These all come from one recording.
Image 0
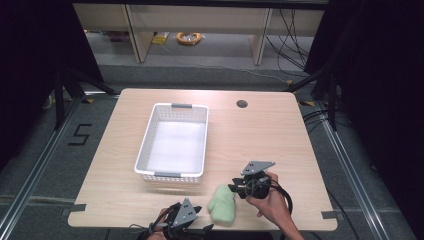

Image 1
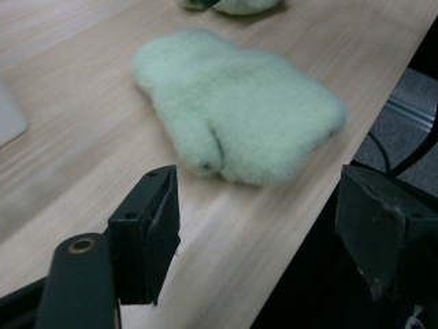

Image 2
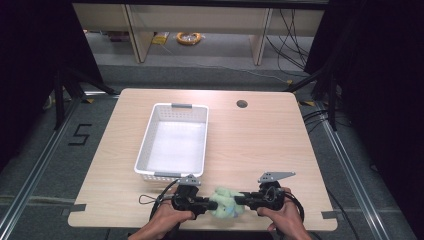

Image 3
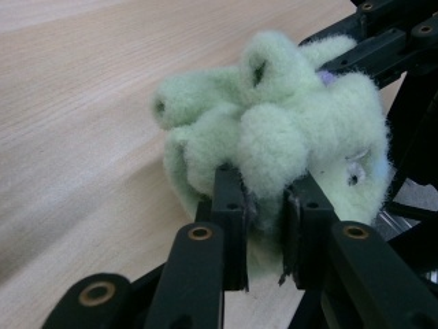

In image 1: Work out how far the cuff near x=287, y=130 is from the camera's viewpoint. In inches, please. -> 5.4
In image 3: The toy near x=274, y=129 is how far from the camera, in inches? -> 3.3
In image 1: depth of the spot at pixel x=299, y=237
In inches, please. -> 5.1
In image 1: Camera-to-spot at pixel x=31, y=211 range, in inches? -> 5.2
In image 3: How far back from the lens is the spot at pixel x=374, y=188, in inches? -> 3.6
